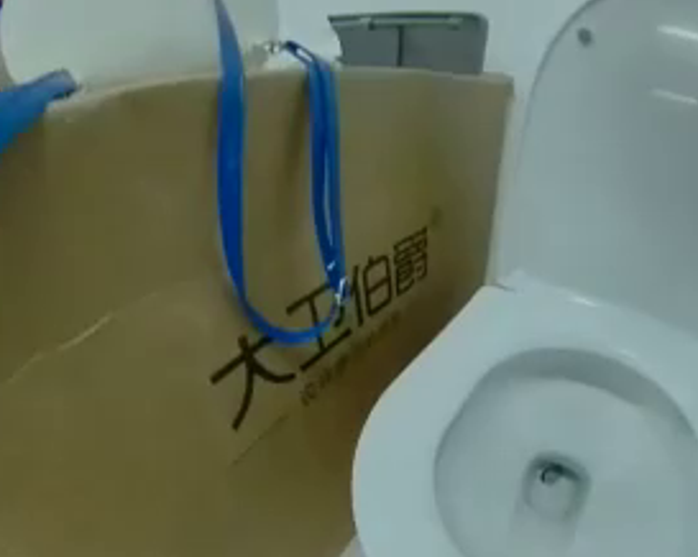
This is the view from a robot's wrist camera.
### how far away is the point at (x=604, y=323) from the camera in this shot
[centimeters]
39.4 cm or so.

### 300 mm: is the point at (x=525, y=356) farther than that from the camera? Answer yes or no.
yes

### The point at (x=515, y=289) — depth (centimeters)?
It's 46.5 cm away.

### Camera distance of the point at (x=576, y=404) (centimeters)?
About 44.4 cm.

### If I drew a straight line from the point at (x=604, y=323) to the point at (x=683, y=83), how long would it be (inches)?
My estimate is 11.4 in.

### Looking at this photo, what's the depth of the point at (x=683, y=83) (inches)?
Roughly 12.0 in.

